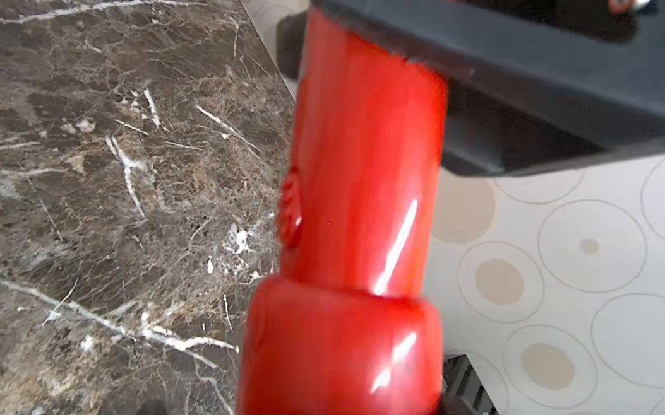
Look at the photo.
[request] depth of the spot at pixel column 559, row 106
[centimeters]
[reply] 8.9 cm
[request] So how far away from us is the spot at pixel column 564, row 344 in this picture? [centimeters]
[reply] 56.0 cm
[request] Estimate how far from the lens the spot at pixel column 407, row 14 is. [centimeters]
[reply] 8.3 cm
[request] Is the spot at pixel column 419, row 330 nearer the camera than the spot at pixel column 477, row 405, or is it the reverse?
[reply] the spot at pixel column 419, row 330
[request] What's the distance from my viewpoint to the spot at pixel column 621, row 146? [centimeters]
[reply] 9.4 cm
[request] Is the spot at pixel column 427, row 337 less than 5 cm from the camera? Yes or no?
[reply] no
